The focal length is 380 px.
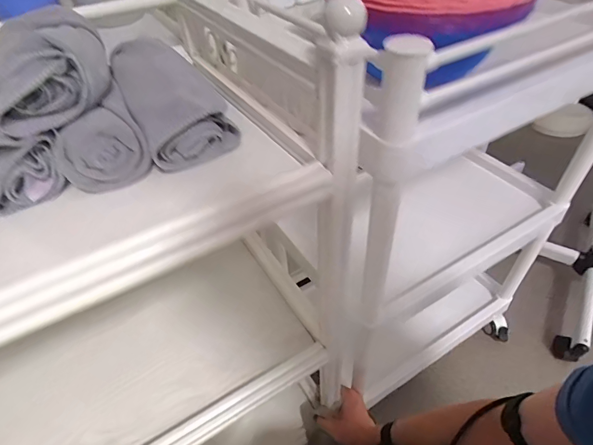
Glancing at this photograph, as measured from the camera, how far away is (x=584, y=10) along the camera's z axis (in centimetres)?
35.8

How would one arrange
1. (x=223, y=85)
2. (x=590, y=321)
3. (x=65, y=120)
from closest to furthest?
(x=65, y=120)
(x=223, y=85)
(x=590, y=321)

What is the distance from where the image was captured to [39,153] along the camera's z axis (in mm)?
307

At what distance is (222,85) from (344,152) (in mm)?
218

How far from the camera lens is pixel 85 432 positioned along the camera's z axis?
46.7cm

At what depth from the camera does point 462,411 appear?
45.8cm

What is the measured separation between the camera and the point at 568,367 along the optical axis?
2.807 ft

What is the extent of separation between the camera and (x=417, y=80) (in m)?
0.291

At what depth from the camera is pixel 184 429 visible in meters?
0.463

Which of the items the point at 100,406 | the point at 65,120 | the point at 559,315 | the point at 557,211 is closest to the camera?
the point at 65,120

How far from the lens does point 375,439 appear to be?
584 millimetres

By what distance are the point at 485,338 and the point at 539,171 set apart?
2.449 feet

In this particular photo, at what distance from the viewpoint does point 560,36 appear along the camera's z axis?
37.1 centimetres

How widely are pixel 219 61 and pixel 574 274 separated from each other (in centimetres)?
101.5

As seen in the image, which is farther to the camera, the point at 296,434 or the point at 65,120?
the point at 296,434

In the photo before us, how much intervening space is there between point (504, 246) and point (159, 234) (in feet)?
1.895

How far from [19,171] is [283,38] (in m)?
0.234

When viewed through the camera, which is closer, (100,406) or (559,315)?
(100,406)

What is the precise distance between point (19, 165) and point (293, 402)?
64.1cm

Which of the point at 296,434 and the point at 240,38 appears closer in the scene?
the point at 240,38

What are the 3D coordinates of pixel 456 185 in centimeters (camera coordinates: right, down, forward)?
(32.8, -7.7, 77.3)

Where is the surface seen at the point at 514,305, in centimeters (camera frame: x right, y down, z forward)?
(54.8, 20.7, 94.3)

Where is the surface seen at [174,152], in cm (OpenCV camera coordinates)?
(-10.9, -6.2, 33.7)
